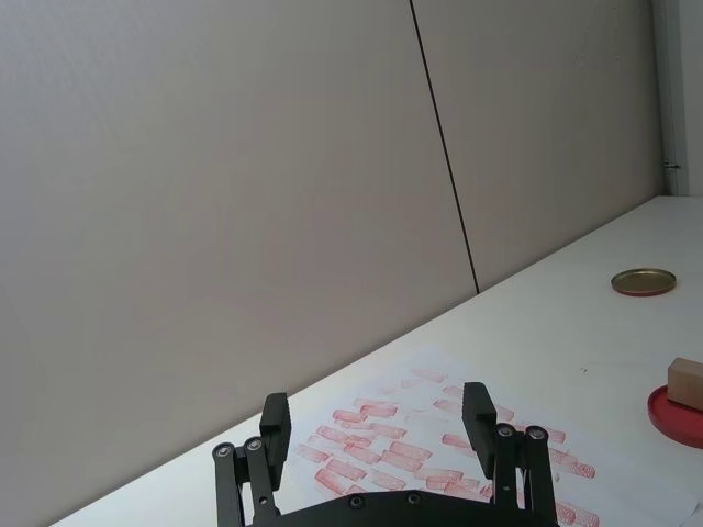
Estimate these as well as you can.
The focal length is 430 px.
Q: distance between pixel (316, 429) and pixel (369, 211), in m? Best guess: 0.239 m.
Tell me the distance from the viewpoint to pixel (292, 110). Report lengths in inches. The camera is 17.3 in from pixel (292, 110).
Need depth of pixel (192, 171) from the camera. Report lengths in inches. The camera is 15.9 in from pixel (192, 171).
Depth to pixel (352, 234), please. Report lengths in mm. Depth: 490 mm.
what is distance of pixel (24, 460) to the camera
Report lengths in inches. That's 14.7 in.
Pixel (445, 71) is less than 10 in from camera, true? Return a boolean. False
